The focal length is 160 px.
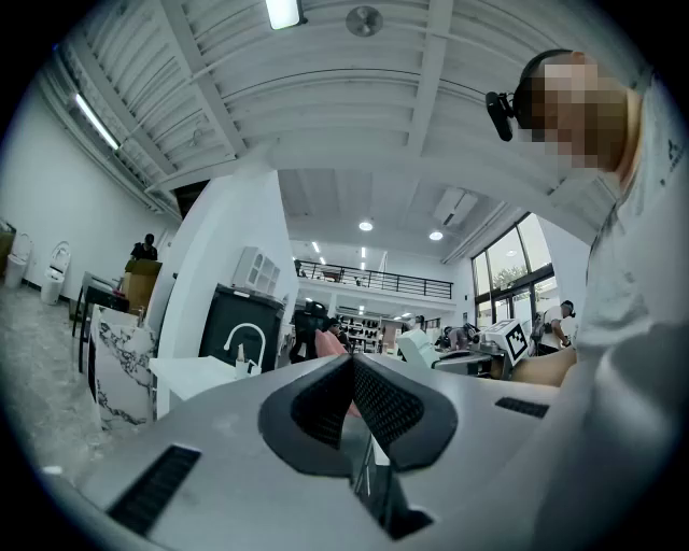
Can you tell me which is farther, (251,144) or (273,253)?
(273,253)

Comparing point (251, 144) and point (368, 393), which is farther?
point (251, 144)

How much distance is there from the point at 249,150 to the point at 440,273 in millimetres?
7782

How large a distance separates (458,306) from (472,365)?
24.533 feet

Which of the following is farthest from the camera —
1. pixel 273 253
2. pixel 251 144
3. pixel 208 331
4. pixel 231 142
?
pixel 273 253

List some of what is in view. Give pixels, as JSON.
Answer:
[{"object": "sink", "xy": [201, 372]}]

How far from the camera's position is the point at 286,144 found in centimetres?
135.1

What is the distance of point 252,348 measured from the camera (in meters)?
1.086

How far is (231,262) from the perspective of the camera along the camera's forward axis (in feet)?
7.542

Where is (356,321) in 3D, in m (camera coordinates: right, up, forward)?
(0.447, -2.061, 7.045)

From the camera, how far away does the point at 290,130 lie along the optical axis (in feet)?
4.285

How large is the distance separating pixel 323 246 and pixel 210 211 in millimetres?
6423

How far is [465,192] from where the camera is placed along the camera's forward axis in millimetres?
4150

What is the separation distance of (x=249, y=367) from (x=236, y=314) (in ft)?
1.529

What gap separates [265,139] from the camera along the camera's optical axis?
1.392 meters

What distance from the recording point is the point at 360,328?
661.9 cm

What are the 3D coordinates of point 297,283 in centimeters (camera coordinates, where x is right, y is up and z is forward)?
(-157.5, -27.7, 507.9)

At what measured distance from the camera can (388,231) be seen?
7131mm
